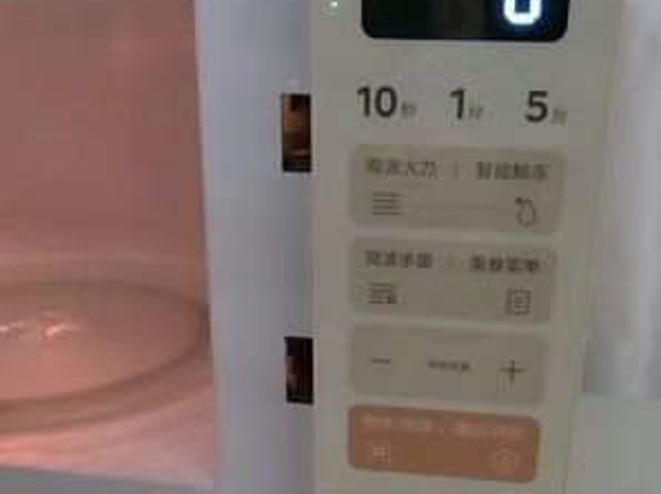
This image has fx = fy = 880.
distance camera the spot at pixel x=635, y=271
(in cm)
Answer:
54.9 cm
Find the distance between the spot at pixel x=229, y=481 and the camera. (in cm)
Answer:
29.2 cm
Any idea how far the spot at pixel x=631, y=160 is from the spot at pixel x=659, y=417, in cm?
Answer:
15.9 cm
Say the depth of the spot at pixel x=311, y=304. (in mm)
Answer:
262 mm
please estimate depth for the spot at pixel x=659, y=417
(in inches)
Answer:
18.7 in
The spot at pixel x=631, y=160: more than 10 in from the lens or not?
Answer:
yes
